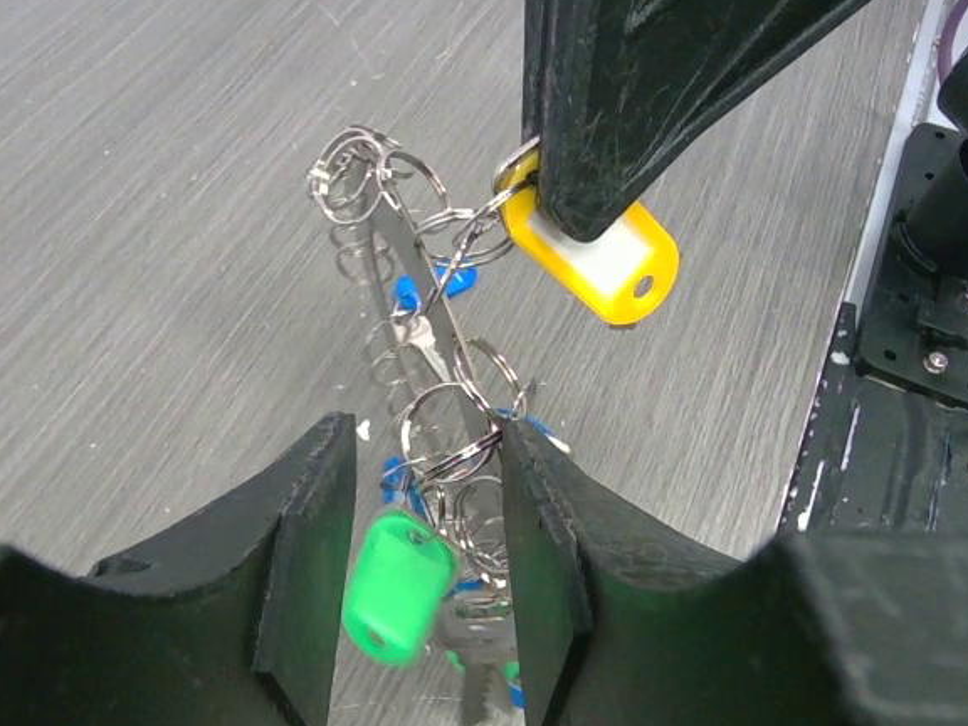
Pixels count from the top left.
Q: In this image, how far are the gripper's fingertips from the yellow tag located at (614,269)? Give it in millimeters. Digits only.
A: 50
